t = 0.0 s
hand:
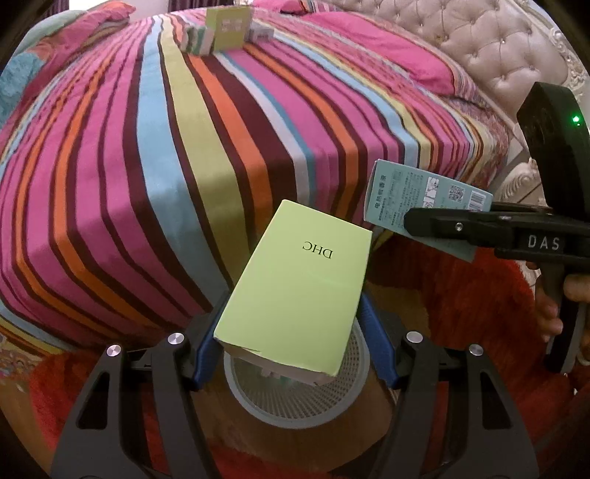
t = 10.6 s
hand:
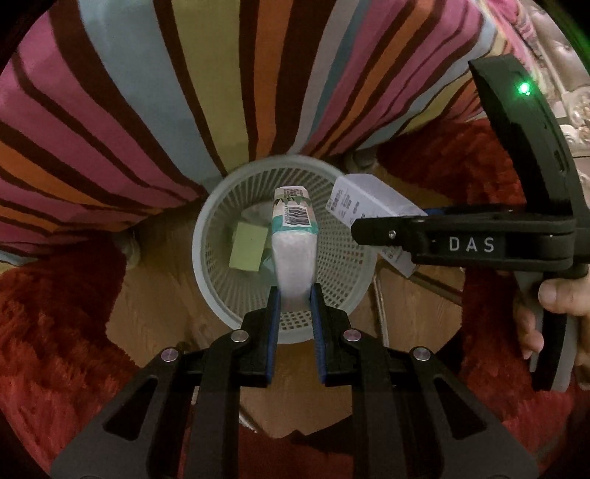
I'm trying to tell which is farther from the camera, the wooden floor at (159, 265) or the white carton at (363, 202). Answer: wooden floor
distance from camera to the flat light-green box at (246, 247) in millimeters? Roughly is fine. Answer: 395
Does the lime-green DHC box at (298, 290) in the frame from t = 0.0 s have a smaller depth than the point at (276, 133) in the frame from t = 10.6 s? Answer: yes
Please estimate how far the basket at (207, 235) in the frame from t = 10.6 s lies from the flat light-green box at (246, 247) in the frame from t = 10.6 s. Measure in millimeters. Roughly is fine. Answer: 136
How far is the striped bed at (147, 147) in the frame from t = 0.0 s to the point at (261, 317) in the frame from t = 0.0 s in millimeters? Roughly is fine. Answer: 162
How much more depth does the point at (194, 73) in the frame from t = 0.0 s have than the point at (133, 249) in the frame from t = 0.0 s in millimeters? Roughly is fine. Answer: 60
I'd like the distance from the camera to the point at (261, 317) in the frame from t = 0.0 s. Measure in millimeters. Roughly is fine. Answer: 88
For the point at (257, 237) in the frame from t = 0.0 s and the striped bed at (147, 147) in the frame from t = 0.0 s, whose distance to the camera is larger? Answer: point at (257, 237) in the frame from t = 0.0 s
